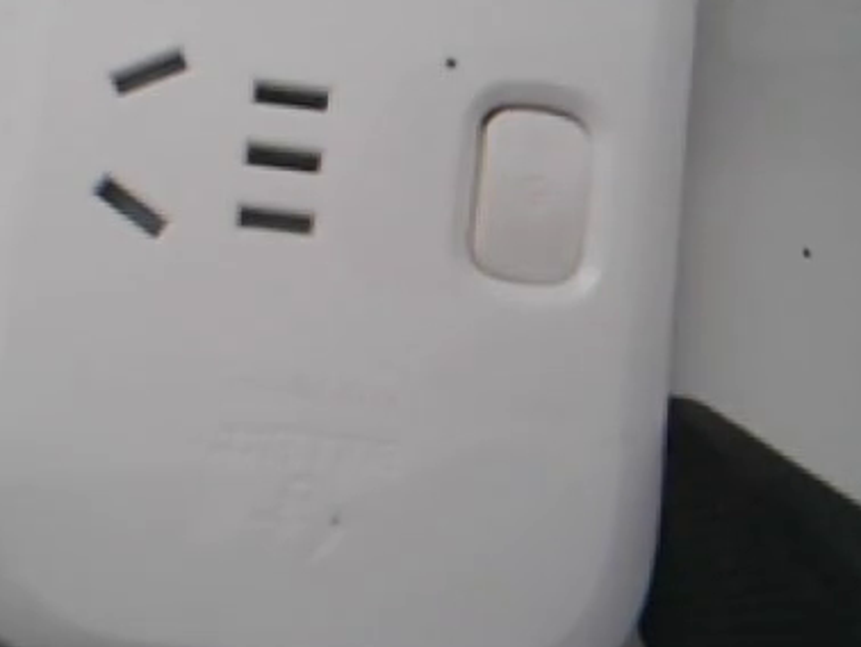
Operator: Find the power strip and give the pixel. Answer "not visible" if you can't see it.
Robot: (x=315, y=420)
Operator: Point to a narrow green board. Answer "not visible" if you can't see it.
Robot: not visible
